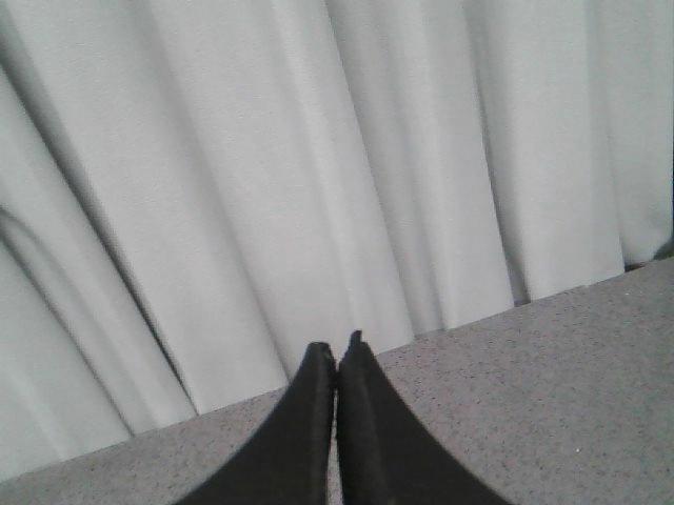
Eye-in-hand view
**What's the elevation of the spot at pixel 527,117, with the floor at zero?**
It's 239 mm up.

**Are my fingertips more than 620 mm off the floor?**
No.

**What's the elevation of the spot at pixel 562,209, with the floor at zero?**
It's 123 mm up.

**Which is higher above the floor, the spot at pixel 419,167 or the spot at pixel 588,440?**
The spot at pixel 419,167 is higher.

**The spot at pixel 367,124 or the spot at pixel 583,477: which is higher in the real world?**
The spot at pixel 367,124 is higher.

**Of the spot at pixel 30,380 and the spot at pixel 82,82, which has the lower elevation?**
The spot at pixel 30,380 is lower.

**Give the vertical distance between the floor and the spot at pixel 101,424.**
Its height is 33 mm.

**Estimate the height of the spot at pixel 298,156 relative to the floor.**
It's 259 mm up.

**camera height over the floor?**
It's 413 mm up.

